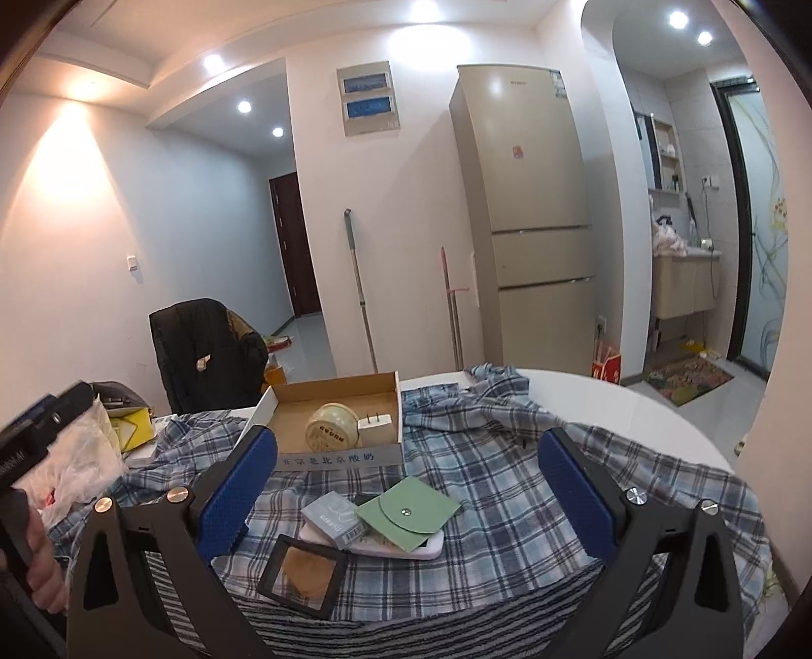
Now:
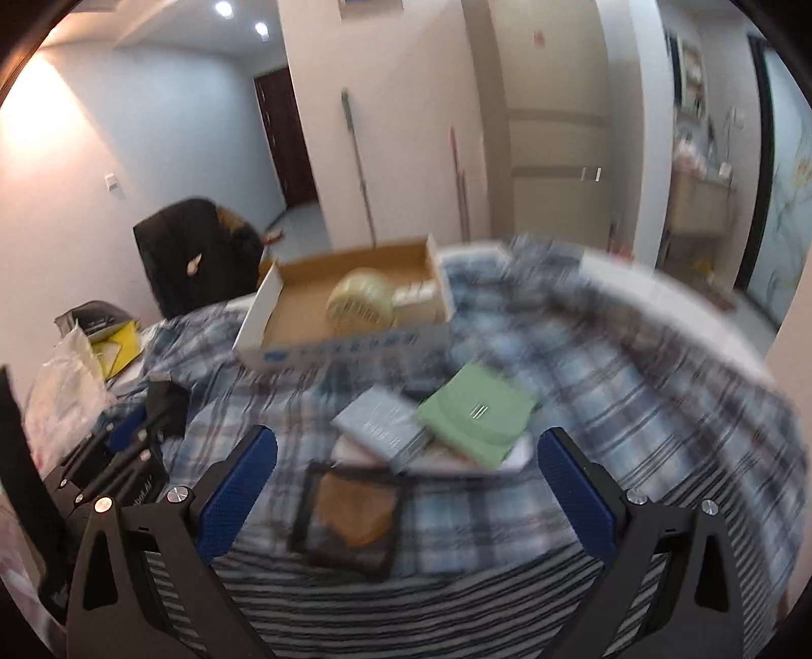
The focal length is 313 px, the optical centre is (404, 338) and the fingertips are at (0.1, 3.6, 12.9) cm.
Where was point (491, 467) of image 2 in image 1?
[410, 551]
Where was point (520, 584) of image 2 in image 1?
[416, 631]
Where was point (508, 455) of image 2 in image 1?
[424, 544]
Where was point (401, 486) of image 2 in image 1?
[345, 561]
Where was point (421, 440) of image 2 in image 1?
[359, 529]
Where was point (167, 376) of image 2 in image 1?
[177, 462]
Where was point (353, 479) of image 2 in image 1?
[310, 552]
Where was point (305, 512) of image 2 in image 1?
[274, 570]
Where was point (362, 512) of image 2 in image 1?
[313, 573]
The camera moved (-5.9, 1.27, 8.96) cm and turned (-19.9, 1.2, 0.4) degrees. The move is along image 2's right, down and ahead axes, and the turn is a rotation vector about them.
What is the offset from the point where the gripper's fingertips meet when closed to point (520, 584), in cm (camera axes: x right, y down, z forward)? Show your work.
Same point in image 1: (416, 631)
Lens distortion: too large to triangulate
Depth ≈ 12.5 cm
Right of the camera ≈ 6.5 cm
Down from the camera ≈ 13.7 cm
Offset = (right, down, depth) − fingertips = (6.5, 13.7, 12.5) − (0.1, 3.6, 12.9) = (6.4, 10.1, -0.4) cm
Would closing now pinch that exact spot? no
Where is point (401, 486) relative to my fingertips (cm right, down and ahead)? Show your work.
Same point in image 1: (345, 561)
Lens distortion: too large to triangulate
Depth ≈ 20.1 cm
Right of the camera ≈ -0.2 cm
Down from the camera ≈ 10.3 cm
Offset = (right, down, depth) − fingertips = (-0.2, 10.3, 20.1) − (0.1, 3.6, 12.9) = (-0.3, 6.7, 7.2) cm
Would closing now pinch that exact spot? no
